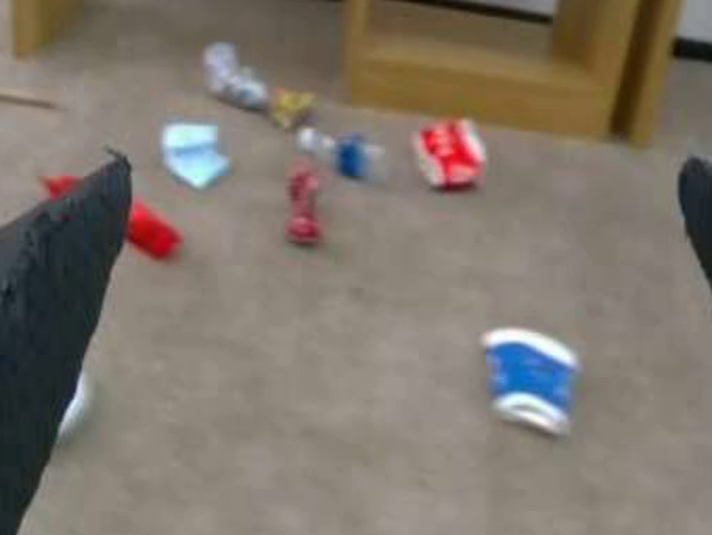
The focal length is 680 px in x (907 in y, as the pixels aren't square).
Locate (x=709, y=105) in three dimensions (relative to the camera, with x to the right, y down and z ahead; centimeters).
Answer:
(95.6, -33.0, 178.2)

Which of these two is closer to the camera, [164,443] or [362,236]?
[164,443]

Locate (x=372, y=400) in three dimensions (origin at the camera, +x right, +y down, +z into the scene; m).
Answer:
(0.017, 0.116, 0.804)

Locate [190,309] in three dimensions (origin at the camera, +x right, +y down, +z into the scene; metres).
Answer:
(-0.216, 0.039, 0.869)

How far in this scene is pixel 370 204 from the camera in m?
1.128

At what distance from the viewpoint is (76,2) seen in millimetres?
1590

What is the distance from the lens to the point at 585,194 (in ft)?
4.193

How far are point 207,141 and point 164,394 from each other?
0.441 m

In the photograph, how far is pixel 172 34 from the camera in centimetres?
154.4

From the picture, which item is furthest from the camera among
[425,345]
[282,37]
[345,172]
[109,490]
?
[282,37]

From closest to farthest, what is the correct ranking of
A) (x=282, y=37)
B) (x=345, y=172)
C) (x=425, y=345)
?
(x=425, y=345)
(x=345, y=172)
(x=282, y=37)

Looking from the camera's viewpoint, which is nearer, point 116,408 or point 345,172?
point 116,408

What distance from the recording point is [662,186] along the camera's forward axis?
1.352 m

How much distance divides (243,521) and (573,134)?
3.482ft

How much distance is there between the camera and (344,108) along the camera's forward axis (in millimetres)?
1394

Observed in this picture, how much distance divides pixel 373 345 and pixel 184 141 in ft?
1.454

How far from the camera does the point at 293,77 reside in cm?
146.2

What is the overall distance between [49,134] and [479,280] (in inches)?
29.30

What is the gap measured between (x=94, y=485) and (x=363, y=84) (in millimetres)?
888

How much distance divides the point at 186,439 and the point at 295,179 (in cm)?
41.8

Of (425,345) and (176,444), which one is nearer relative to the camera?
(176,444)

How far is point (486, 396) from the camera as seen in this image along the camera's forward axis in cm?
83.9

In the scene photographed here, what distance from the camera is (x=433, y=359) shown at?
0.873 m
